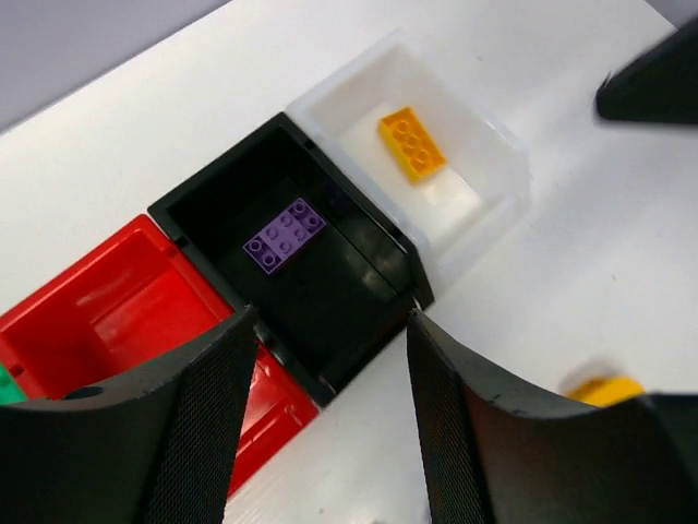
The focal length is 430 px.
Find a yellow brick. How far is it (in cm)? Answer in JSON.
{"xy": [408, 141], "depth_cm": 37.9}
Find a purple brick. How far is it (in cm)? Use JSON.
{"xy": [285, 235], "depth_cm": 34.7}
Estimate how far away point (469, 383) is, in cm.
8.2
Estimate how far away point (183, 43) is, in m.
0.411
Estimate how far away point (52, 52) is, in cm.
35.2
